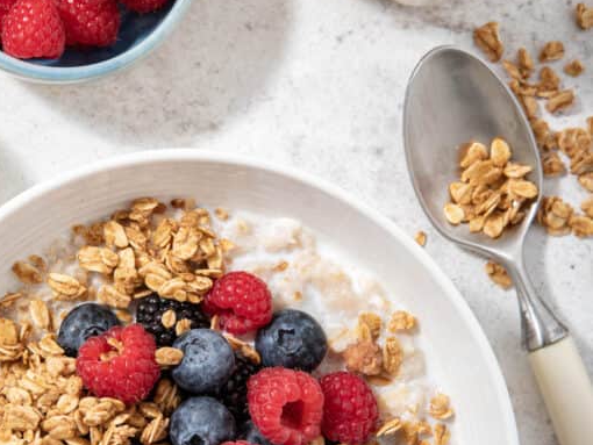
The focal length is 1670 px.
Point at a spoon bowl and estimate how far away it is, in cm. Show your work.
Location: (455, 123)
Edge pixels: (441, 49), (492, 258)
Apparent size = √((492 − 441)² + (258 − 49)²) = 215 px
Physical size ≈ 5.9 cm
Distance = focal length × physical size ÷ apparent size = 1670 × 5.9 ÷ 215 = 45.8 cm
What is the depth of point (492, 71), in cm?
45.4
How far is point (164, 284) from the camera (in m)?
0.432
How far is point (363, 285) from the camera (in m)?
0.451
